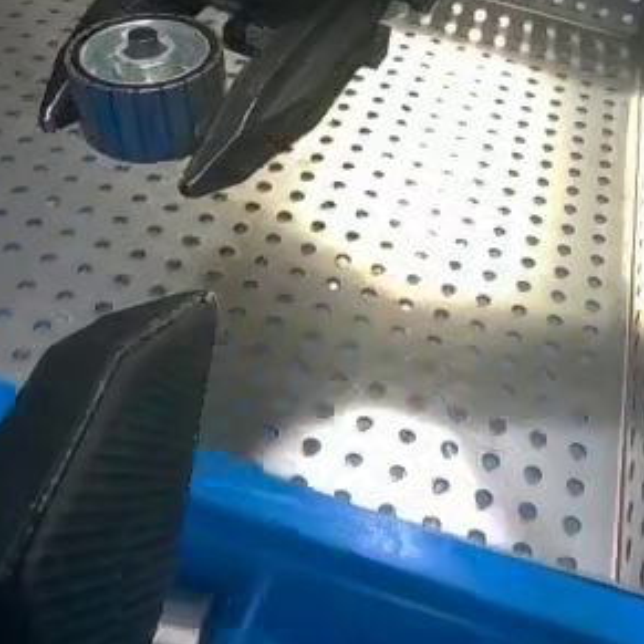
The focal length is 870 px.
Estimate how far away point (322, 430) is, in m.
0.286
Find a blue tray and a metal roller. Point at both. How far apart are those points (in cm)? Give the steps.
Blue tray: at (377, 642), depth ≈ 21.0 cm
Metal roller: at (147, 74), depth ≈ 20.7 cm
Difference across the image ≈ 14.8 cm
Depth difference = 21.0 - 20.7 = 0.3 cm
Straight-line distance = √(difference across the image² + depth difference²) = √(14.8² + 0.3²) = 14.8 cm
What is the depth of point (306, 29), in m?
0.231
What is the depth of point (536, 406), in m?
0.309
